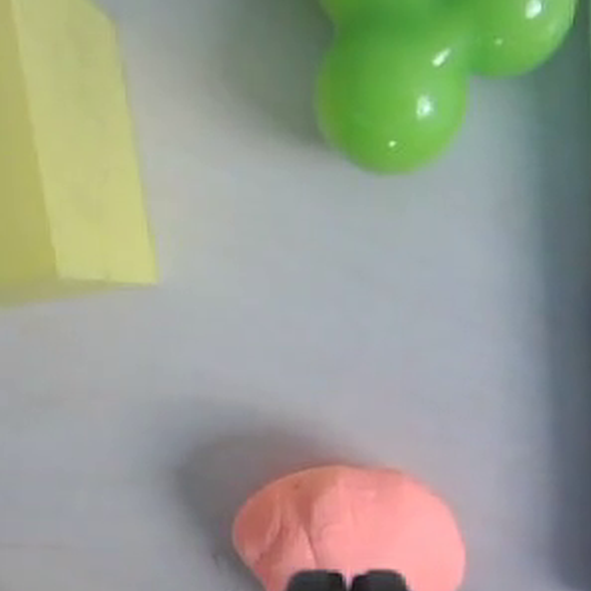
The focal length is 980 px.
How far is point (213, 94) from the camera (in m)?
0.223
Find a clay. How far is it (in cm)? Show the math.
Position in the image: (351, 524)
Edge pixels: (234, 524), (463, 550)
Size in pixels = √((463 - 234)² + (550 - 524)²) = 230 px
Physical size ≈ 5.1 cm
Distance from the camera = focal length · physical size / size in pixels = 980 · 5.1 / 230 = 21.7 cm
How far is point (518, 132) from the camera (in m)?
0.218
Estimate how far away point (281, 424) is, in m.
0.228
